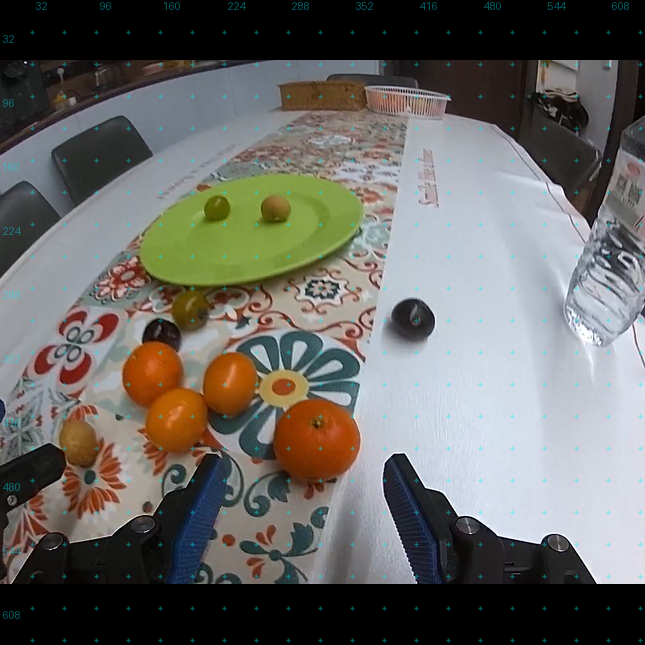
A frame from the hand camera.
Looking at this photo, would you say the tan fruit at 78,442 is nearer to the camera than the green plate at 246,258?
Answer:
Yes
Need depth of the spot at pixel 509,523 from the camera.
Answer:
Approx. 0.127m
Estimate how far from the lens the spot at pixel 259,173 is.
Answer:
Approx. 0.456m
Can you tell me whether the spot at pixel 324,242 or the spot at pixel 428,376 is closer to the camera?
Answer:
The spot at pixel 428,376
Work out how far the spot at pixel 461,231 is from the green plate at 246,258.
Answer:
Approx. 0.214m
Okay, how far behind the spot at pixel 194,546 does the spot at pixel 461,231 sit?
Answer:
Approx. 0.245m
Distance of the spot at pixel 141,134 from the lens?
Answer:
Approx. 1.103m
